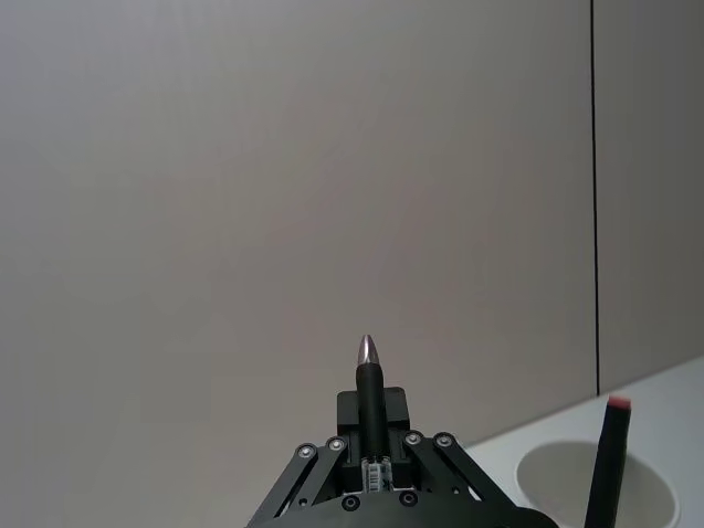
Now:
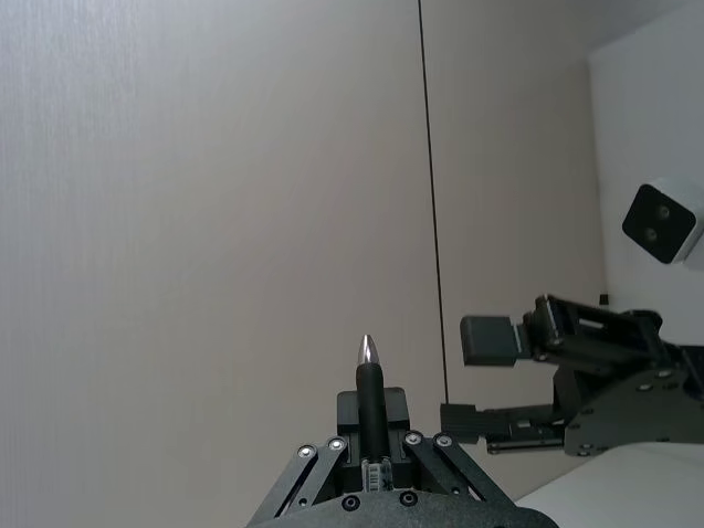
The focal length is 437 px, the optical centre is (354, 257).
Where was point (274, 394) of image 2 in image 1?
[425, 269]
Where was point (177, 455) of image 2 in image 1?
[346, 321]
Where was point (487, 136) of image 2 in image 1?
out of view
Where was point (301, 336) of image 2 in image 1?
[448, 213]
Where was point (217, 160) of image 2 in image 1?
[355, 37]
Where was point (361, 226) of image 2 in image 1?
[508, 92]
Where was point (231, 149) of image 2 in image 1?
[368, 22]
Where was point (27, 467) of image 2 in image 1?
[238, 327]
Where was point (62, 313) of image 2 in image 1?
[241, 204]
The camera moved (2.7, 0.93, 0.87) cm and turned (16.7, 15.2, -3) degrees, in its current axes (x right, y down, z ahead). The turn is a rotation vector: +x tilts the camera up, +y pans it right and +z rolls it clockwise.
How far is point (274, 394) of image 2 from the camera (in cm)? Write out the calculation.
Same point in image 1: (425, 269)
Lens distortion: small
Corrected for the turn = (425, 269) rotated by (-16.7, -15.2, 3) degrees = (304, 402)
Disparity in x = 304 − 274 = 30 px
Pixels from centre = 304 − 354 = -50 px
Depth = (focal length × move right − pixels from centre × move ahead) / disparity = (437 × 2.7 − (-50) × 0.87) / 30 = (1179.9 − (-43.5)) / 30 = 1223.4 / 30 = 40.8 cm
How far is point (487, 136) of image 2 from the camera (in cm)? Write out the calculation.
Same point in image 1: out of view, so can't triangulate
Estimated depth ≈ 59.6 cm
